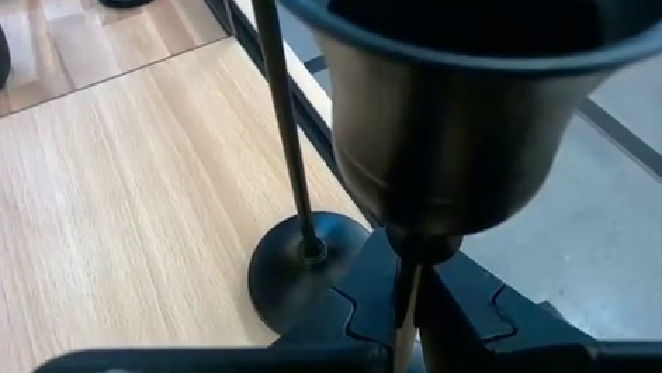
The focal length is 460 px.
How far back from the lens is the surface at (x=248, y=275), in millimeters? About 236 millimeters.
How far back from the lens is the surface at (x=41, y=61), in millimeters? About 425 millimeters.
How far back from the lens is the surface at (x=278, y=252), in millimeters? About 230 millimeters.
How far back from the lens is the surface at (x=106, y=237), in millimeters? About 260 millimeters.
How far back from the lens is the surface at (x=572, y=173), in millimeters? About 1319 millimeters.
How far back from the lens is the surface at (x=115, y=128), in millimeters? About 306 millimeters.
